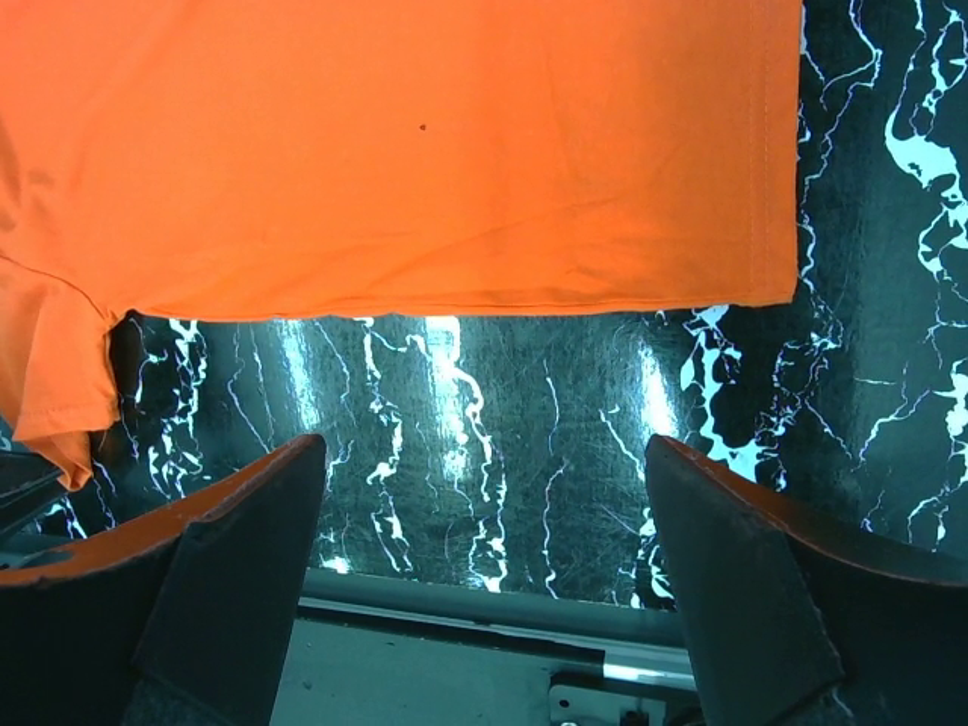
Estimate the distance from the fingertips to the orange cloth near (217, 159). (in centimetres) 26.1 centimetres
